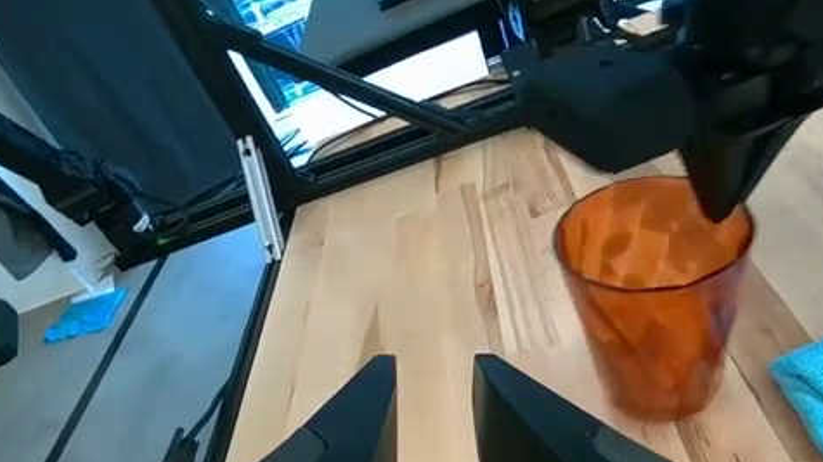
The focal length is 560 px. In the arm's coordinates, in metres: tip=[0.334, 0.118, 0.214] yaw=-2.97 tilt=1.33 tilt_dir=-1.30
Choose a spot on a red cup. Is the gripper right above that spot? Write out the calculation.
Red cup: at (655, 307)
Going straight down, the gripper lands: below the image
Gap right in the image ≈ 0.070 m
Gap up in the image ≈ 0.124 m
Image right, in the arm's axes = (cos(yaw), sin(yaw)) = (cos(-2.97), sin(-2.97)) = (-0.985, -0.171)
Image up, in the arm's axes = (-sin(yaw), cos(yaw)) = (0.171, -0.985)
Move = gap right × image right + gap up × image up = 0.070 × (-0.985, -0.171) + 0.124 × (0.171, -0.985) = (-0.048, -0.134) m
Target = tip + move = (0.334, 0.118) + (-0.048, -0.134) = (0.286, -0.016) m
Length of the move = √((-0.048)² + (-0.134)²) = 0.142 m
Lined up (within 0.02 m)? 0.142 ≥ 0.02, so no
